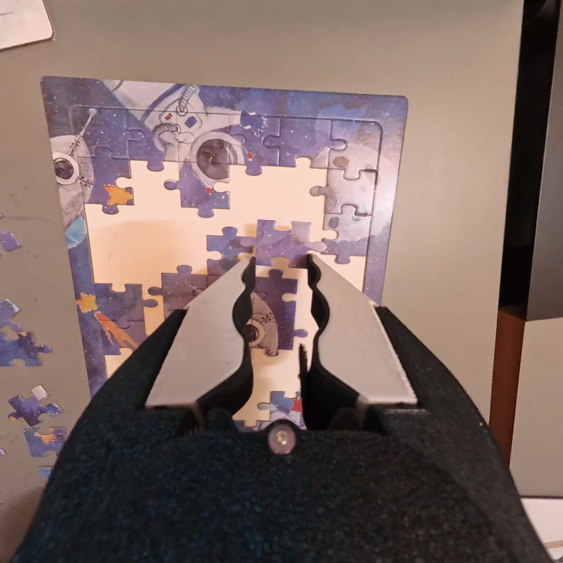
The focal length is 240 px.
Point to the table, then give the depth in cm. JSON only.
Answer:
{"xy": [277, 38], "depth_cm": 14.0}

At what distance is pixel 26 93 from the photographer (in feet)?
0.483

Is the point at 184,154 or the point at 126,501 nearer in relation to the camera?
the point at 126,501

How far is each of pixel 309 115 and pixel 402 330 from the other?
137mm

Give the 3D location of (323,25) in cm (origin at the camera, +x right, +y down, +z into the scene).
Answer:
(2.4, -14.5, 13.9)

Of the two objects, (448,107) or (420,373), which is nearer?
(420,373)

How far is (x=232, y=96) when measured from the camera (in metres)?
0.147

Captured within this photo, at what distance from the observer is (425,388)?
6.4 cm

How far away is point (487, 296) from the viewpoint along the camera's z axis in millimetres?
172

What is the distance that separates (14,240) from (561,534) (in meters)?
0.504

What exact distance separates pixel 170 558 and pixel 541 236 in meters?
0.243

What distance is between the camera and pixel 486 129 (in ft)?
0.490

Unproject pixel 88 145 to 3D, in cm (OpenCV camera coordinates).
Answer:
(-11.8, -8.3, 15.3)

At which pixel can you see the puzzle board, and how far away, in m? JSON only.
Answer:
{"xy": [388, 180], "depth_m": 0.156}

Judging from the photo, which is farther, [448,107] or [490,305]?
[490,305]

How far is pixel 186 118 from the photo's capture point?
15.0 cm

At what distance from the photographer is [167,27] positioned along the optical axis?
0.140m

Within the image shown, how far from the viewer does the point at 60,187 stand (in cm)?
15.9

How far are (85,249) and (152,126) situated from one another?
92mm
